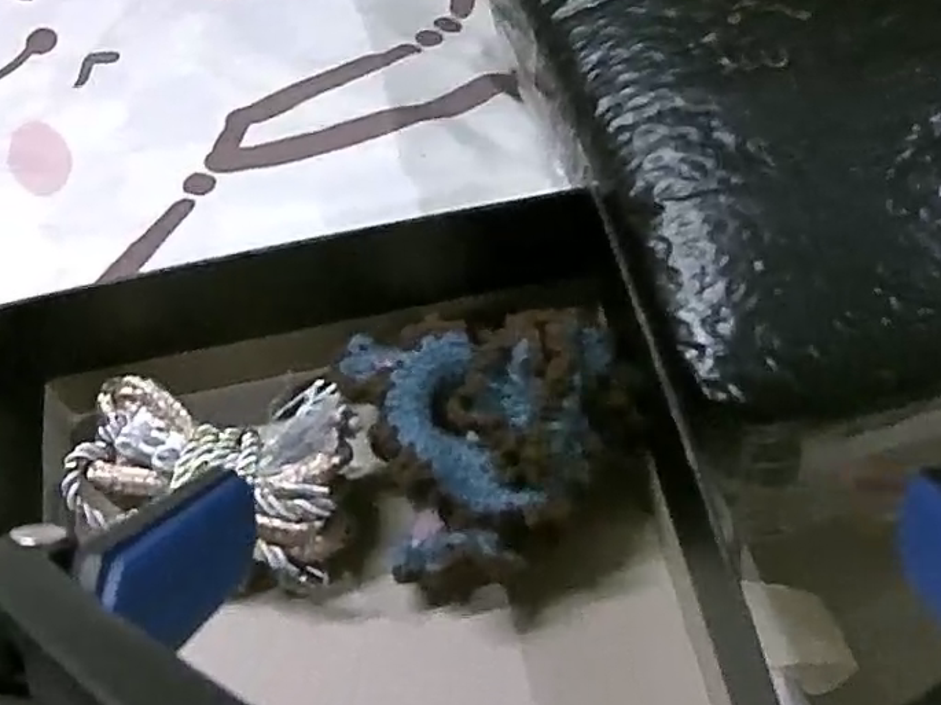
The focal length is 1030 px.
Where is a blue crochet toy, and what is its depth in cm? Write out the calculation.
Position in the image: (500, 423)
Opposite edges: (393, 470), (629, 405)
Size in the image = √((629 - 393)² + (470 - 405)²) = 245 px
Actual size ≈ 7.1 cm
Depth = focal length · actual size / size in the image = 1030 · 7.1 / 245 = 29.8 cm
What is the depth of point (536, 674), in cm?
28.9
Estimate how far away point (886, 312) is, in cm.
28.5
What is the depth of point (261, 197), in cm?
39.0
